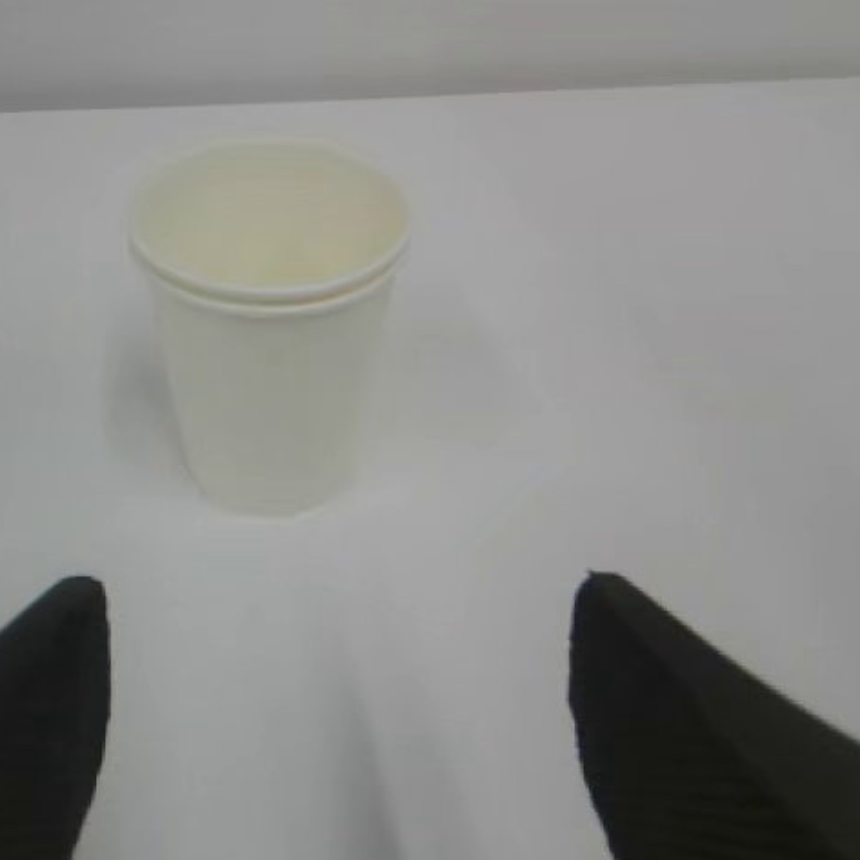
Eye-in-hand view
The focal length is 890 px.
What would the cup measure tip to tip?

0.11 metres

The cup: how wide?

0.06 metres

